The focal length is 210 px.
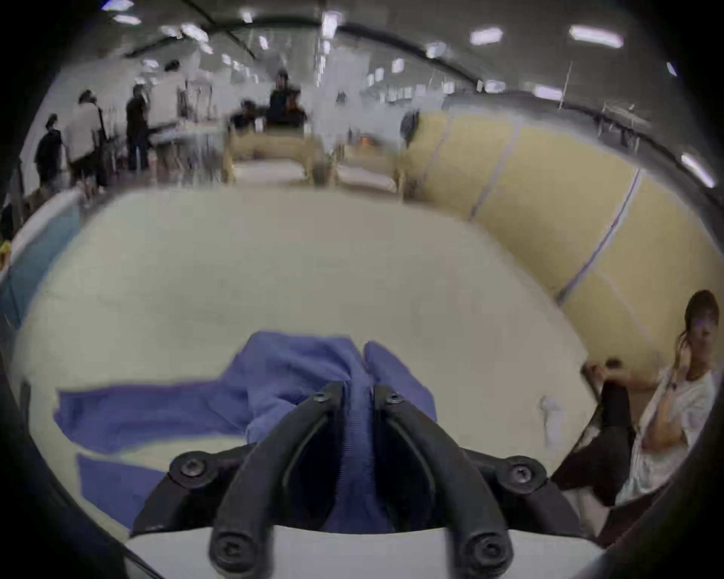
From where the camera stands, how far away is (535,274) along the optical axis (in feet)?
3.457

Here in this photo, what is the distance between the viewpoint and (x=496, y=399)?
0.302m

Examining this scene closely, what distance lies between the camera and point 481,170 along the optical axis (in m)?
1.441

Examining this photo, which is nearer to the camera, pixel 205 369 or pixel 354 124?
pixel 205 369

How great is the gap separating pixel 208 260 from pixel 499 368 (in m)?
0.628

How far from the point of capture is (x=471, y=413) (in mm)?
277

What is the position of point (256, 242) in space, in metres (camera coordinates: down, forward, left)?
(-0.108, 0.441, 0.238)

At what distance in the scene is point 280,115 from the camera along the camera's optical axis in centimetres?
207.9

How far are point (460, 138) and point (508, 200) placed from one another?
0.960 m

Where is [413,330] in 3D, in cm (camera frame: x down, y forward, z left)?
(7.1, 37.5, -9.2)

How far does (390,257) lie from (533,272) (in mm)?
1141

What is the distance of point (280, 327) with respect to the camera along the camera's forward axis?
0.310 m

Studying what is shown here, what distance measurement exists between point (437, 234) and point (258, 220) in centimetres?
59.0

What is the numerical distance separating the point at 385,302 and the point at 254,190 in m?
0.625

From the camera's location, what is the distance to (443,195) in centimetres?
192.8

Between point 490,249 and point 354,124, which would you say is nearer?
point 490,249

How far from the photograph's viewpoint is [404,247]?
58.6 centimetres

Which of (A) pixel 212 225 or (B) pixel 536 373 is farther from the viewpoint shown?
(A) pixel 212 225

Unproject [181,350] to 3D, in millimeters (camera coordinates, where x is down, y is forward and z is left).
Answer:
(85, 229, 261)

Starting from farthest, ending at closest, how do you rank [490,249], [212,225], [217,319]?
[490,249] → [212,225] → [217,319]

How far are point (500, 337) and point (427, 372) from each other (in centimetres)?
23.9

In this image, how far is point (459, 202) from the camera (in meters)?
1.718

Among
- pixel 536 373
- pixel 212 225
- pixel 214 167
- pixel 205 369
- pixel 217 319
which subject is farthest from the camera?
pixel 214 167
